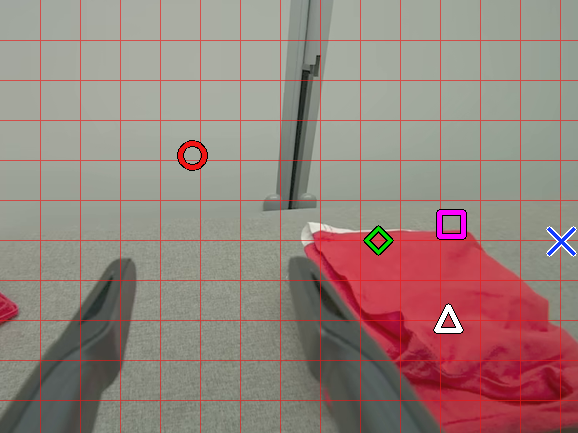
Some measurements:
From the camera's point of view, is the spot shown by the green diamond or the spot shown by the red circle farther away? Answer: For the spot shown by the red circle versus the spot shown by the green diamond, the deeper object is the spot shown by the red circle.
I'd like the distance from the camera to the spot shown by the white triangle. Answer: The spot shown by the white triangle appears at a camera distance of 233mm.
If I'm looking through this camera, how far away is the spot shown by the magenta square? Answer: The photo places the spot shown by the magenta square at a depth of 466mm.
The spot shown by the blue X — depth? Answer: From the viewpoint of this photo, the spot shown by the blue X is 447mm away.
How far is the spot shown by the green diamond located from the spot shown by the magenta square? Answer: The 3D distance between the spot shown by the green diamond and the spot shown by the magenta square comes to 197mm.
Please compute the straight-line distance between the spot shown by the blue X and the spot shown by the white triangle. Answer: In the real scene, the spot shown by the blue X and the spot shown by the white triangle are separated by 289mm, point to point.
